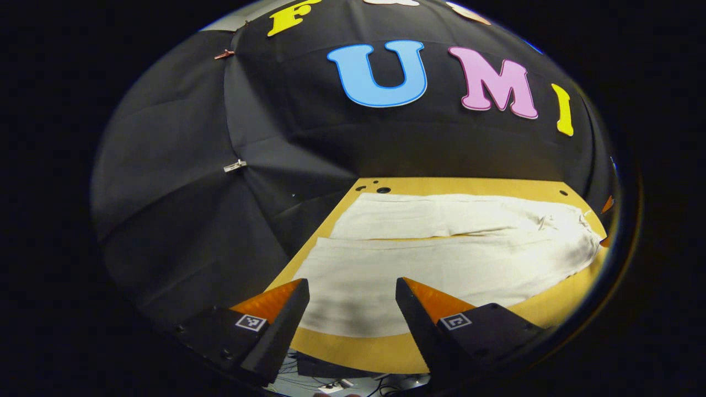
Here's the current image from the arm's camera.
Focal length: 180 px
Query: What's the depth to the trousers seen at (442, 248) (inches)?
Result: About 11.6 in.
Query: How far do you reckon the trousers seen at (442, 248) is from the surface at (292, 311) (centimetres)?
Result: About 29.3 cm.
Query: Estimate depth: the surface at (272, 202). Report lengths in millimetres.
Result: About 724 mm.
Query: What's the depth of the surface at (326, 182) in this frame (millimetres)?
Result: About 790 mm.
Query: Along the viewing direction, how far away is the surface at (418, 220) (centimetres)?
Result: About 43.1 cm.
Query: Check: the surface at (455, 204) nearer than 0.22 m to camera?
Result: No.
